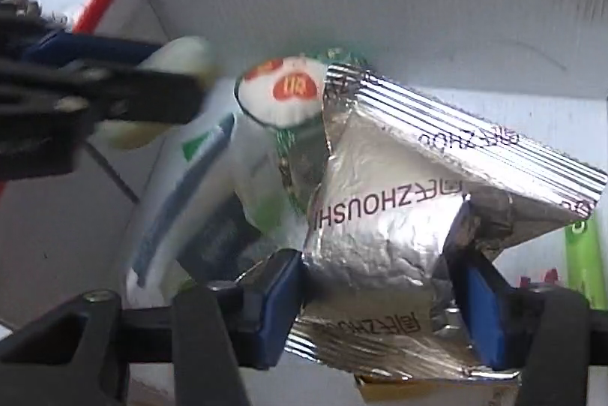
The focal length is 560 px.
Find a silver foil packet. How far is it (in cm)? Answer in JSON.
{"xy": [423, 181], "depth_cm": 13.8}
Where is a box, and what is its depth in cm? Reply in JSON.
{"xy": [543, 38], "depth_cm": 28.5}
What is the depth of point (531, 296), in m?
0.10
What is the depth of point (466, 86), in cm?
32.7
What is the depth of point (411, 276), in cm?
12.8
